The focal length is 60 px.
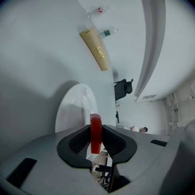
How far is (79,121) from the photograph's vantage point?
0.114 m

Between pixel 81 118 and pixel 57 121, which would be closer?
pixel 57 121

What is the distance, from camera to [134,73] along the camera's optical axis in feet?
3.418

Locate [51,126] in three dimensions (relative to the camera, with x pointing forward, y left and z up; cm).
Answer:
(6.3, 6.4, -4.1)

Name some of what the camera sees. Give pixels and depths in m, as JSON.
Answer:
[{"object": "slab", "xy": [96, 133], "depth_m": 0.083}, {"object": "plate", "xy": [71, 111], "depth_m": 0.096}]

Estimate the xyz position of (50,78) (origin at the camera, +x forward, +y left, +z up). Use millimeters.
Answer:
(70, 70, 29)

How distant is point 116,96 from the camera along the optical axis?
1195 millimetres

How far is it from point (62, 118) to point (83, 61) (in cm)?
16.1

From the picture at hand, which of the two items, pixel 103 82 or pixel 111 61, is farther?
pixel 111 61

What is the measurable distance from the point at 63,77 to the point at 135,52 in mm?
1025

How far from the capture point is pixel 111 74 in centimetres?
64.8

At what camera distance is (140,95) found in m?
1.717

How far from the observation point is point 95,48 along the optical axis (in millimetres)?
199

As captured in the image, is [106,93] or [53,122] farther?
[106,93]

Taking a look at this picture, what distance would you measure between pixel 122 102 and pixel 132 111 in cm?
64.0

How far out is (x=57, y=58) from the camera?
7.9 centimetres

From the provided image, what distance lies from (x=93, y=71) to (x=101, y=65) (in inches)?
3.97

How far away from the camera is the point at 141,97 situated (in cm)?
192.7
